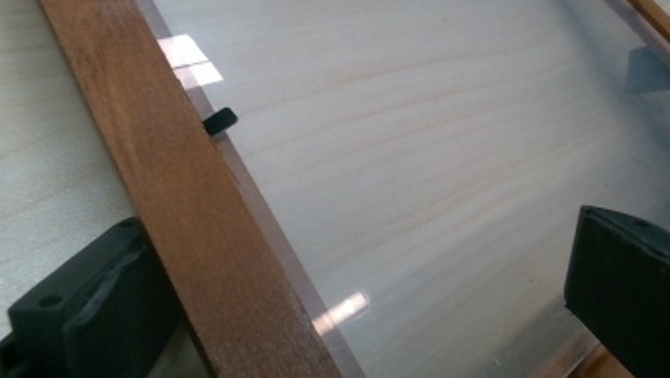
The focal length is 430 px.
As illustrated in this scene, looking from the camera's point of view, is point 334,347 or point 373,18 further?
point 373,18

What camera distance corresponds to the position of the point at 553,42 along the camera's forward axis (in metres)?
0.22

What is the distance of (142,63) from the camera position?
0.08 metres

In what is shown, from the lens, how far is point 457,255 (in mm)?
143

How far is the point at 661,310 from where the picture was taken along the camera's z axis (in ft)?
0.23

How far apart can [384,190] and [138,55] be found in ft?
0.28

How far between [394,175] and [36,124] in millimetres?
101

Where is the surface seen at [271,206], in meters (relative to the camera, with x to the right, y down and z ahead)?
(-0.018, 0.005, 0.119)

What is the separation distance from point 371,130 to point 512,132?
0.237ft

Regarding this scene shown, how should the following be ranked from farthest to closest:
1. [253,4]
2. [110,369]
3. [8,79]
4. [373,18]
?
[373,18]
[253,4]
[8,79]
[110,369]

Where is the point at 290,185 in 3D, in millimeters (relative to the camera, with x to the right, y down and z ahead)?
(-13, -1, 124)

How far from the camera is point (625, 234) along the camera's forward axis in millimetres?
77

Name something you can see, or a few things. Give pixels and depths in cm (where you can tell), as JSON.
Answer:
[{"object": "clear pane", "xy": [426, 169]}, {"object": "small black clip", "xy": [220, 120]}, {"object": "wooden lid rail", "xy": [200, 228], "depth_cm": 6.9}]

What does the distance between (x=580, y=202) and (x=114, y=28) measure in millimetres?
186

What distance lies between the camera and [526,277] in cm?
15.4

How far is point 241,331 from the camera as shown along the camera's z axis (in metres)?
0.06

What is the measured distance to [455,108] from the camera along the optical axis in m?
0.17

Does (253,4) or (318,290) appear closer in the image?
(318,290)
